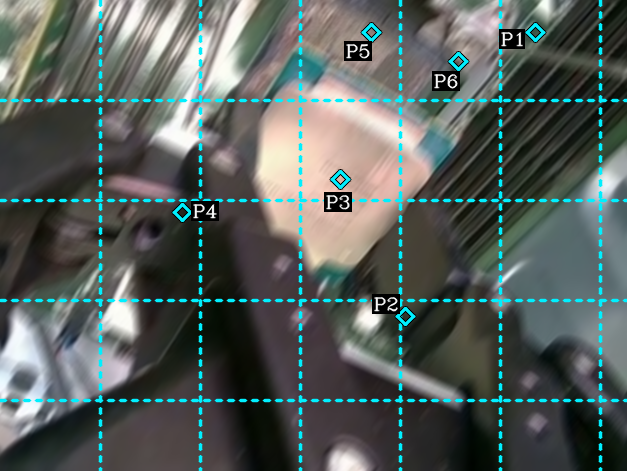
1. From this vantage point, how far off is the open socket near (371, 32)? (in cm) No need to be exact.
approximately 18 cm
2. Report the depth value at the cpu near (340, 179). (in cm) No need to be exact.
approximately 15 cm
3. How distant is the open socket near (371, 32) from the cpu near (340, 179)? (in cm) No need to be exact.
approximately 6 cm
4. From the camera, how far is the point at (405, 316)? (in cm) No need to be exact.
approximately 14 cm
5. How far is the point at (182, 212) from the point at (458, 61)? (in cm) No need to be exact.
approximately 11 cm
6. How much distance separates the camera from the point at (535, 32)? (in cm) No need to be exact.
approximately 18 cm
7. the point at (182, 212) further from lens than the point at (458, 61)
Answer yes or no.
no
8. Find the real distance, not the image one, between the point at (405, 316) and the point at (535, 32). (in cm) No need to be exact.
approximately 10 cm
